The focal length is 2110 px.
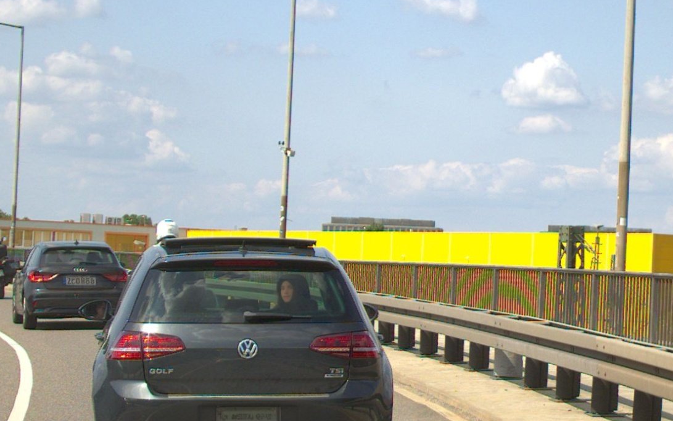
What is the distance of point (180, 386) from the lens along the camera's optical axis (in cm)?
1125

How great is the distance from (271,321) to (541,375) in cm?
948

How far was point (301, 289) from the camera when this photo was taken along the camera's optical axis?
444 inches

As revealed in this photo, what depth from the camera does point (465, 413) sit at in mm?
17491

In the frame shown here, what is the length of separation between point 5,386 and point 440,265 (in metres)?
17.2

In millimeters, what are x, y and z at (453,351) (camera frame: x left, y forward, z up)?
(-1337, 24173, -1603)

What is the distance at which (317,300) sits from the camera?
11.3m

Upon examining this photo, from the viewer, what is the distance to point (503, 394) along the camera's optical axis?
1836 cm

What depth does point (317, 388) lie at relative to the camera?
11274 mm

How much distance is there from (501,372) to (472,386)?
1.89 m

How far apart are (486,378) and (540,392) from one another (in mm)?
1785

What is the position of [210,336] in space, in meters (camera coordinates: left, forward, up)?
(0.67, 11.31, -0.67)

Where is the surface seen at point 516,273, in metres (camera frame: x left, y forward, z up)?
(-2.73, 32.09, -0.96)

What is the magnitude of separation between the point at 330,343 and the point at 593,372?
6924 millimetres

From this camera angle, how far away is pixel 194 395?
11208 millimetres

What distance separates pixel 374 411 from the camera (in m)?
11.3

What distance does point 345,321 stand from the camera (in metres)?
11.3

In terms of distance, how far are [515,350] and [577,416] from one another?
4.03 m
